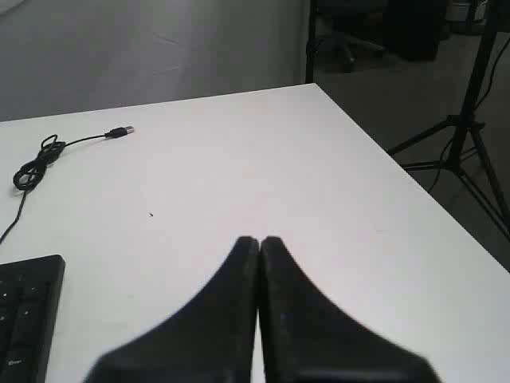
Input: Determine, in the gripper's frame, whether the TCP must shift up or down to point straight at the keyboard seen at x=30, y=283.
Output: Down
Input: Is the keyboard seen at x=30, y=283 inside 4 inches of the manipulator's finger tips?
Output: No
